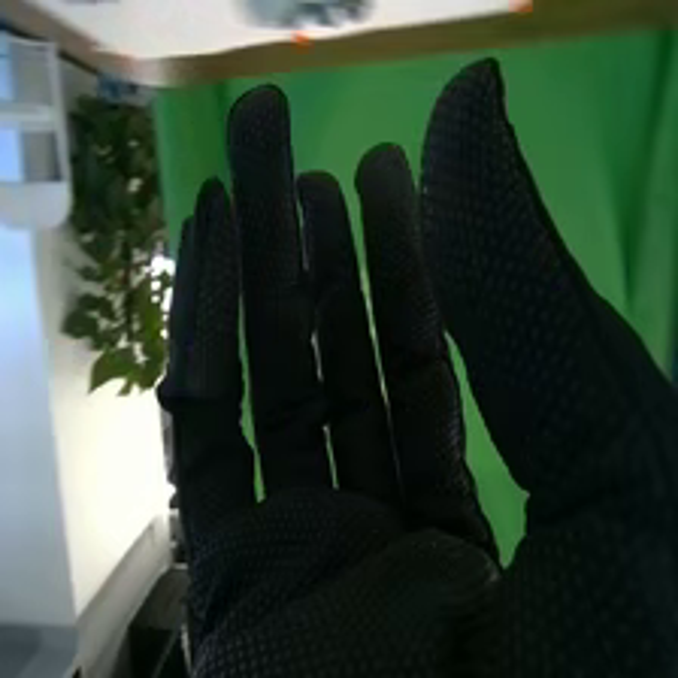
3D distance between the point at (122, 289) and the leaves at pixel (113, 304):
0.095 meters.
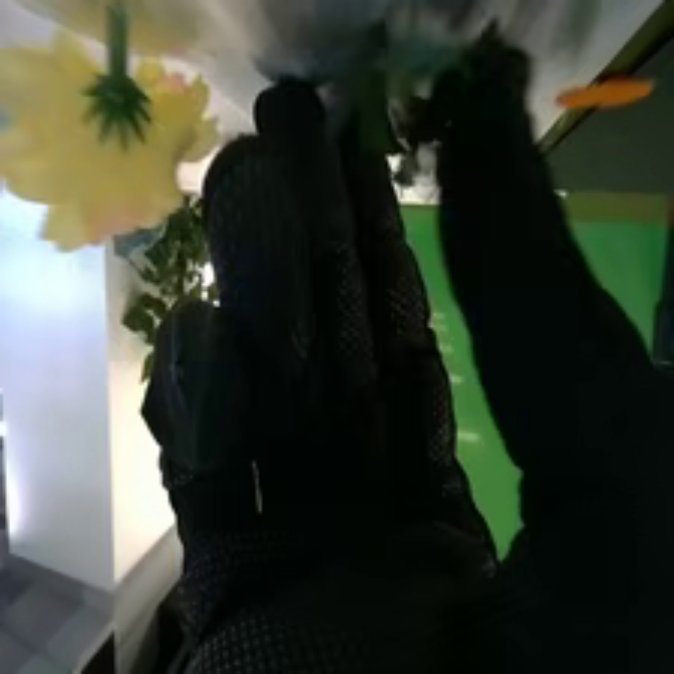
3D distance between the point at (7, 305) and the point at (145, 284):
1.101 meters.
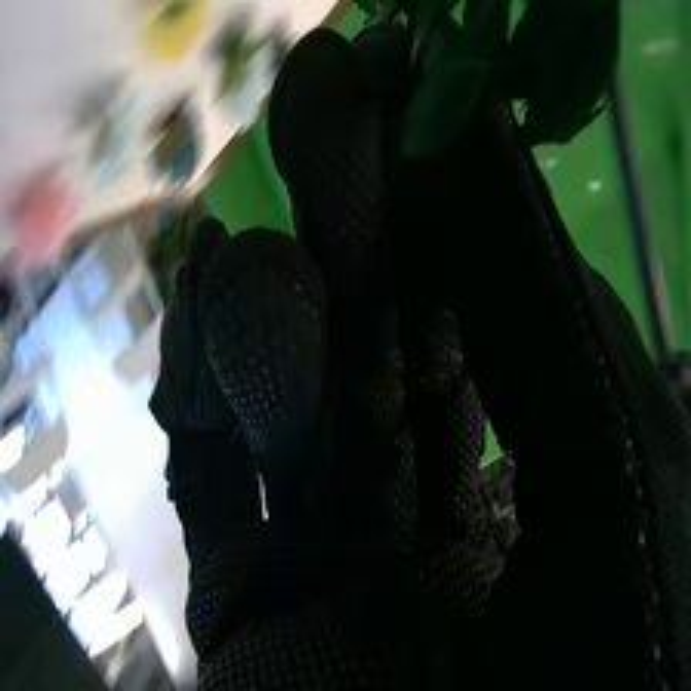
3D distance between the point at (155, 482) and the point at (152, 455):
0.161 meters.
